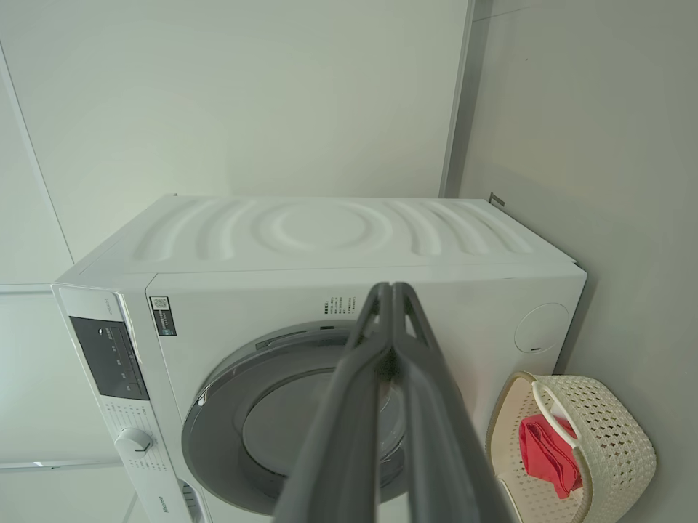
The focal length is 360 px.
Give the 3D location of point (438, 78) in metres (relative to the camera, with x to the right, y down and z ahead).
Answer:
(0.256, -0.523, 1.035)

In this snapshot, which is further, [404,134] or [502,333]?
[404,134]

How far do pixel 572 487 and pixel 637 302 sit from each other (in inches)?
11.78

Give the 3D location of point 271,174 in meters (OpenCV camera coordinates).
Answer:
(-0.229, -0.255, 1.095)

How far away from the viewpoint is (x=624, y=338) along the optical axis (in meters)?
0.53

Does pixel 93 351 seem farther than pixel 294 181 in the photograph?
No

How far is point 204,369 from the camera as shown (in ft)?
1.78

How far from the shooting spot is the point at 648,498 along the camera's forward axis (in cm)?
44.2

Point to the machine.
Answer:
[321,240]

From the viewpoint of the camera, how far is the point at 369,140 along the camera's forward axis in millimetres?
1084

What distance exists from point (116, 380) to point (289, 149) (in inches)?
29.19

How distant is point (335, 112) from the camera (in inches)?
41.25

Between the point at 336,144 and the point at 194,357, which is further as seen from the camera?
the point at 336,144

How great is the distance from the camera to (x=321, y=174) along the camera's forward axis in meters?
1.11

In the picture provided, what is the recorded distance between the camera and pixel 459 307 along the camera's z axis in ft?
1.73

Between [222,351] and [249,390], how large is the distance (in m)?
0.07

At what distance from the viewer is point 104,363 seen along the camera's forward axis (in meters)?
0.57

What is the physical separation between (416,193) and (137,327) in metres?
0.88
